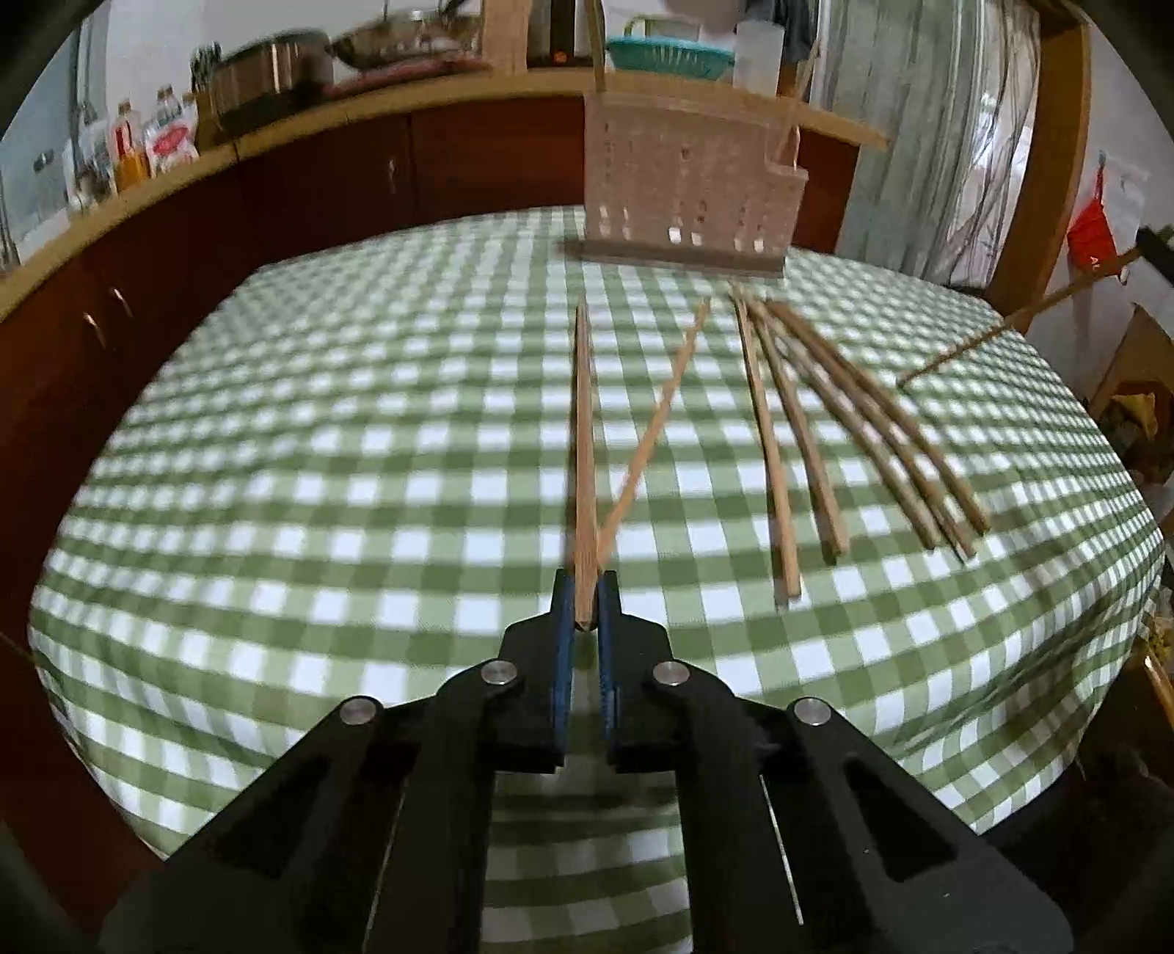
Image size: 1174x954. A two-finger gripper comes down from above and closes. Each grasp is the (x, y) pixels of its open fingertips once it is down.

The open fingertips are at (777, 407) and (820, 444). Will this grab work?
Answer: No

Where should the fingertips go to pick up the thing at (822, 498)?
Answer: [[768, 446], [842, 457]]

